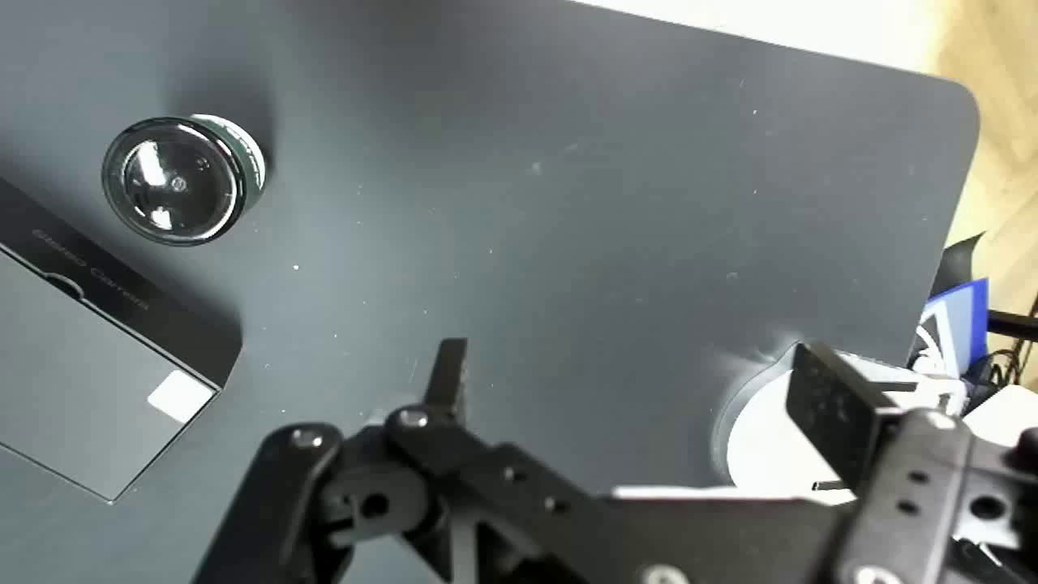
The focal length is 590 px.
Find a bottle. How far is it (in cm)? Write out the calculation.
Location: (175, 182)
Edges: (180, 117), (189, 246)
Apparent size = √((189 - 180)² + (246 - 117)²) = 129 px
Physical size ≈ 6.2 cm
Depth = focal length × physical size / apparent size = 590 × 6.2 / 129 = 28.4 cm
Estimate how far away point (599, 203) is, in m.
0.475
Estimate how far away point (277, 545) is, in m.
0.082
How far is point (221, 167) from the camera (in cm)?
29.5
